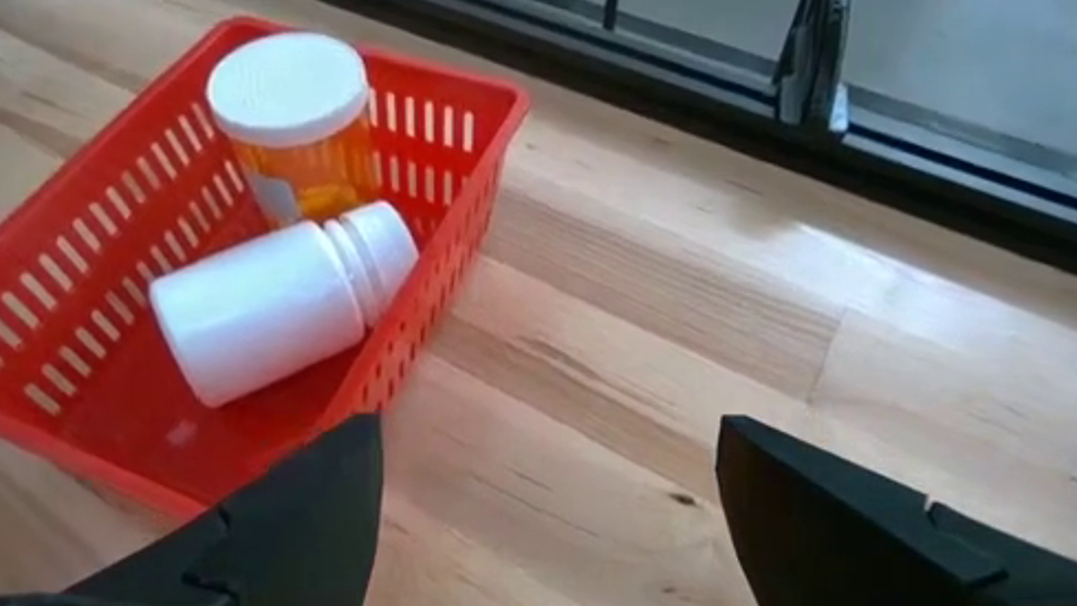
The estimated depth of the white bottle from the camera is 0.195 m.
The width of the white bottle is 0.038 m.
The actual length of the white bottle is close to 0.071 m.
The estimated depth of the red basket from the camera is 0.197 m.
